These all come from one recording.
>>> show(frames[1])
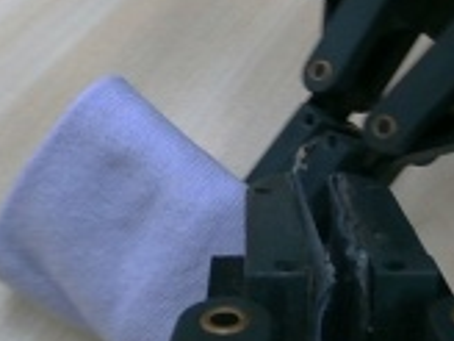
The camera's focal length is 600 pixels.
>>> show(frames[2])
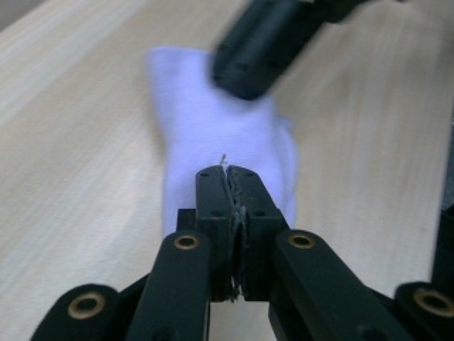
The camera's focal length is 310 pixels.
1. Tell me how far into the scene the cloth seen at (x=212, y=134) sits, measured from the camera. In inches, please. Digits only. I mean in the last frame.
4.0
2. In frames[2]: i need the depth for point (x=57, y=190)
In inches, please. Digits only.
4.8
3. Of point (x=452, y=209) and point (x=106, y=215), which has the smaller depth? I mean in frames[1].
point (x=106, y=215)
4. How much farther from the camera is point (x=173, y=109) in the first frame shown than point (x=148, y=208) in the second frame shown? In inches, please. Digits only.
2.5
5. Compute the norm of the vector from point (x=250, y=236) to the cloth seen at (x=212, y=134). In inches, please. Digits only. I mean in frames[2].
1.6
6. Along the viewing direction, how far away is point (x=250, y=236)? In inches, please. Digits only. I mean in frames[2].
2.9
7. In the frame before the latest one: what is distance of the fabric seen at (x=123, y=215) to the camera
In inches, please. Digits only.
5.0
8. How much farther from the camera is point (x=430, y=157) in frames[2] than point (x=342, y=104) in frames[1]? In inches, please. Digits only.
1.4
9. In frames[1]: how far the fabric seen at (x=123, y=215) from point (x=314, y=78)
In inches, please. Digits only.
2.0
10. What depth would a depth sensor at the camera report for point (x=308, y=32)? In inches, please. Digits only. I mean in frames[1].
8.4
